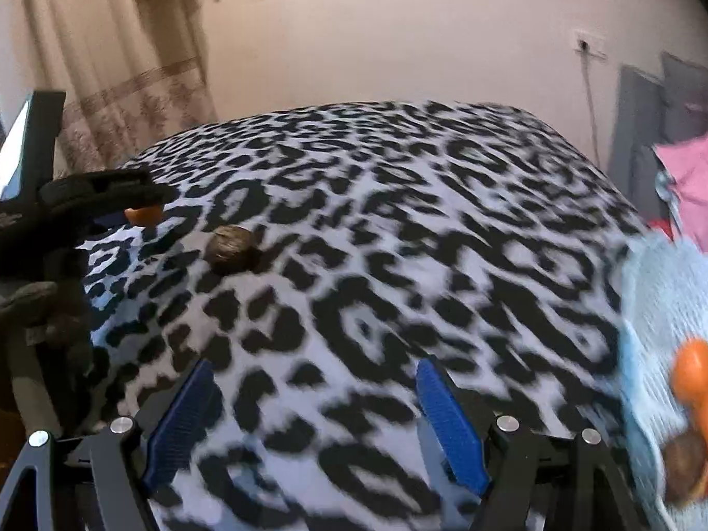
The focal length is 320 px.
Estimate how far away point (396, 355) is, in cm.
16.3
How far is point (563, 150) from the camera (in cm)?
28.8
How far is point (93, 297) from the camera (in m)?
0.24
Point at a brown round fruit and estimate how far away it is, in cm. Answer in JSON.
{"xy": [229, 248], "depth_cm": 23.0}
